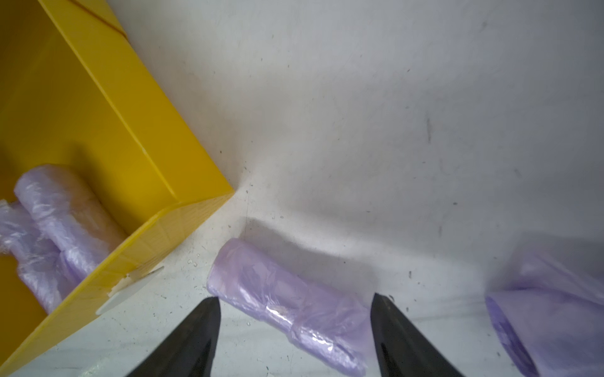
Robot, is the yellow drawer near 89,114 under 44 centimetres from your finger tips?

Yes.

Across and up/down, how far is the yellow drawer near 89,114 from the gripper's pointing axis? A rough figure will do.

18 centimetres left, then 6 centimetres up.

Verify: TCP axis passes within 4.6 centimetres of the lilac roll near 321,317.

Yes.

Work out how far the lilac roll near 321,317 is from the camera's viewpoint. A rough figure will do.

12 centimetres.

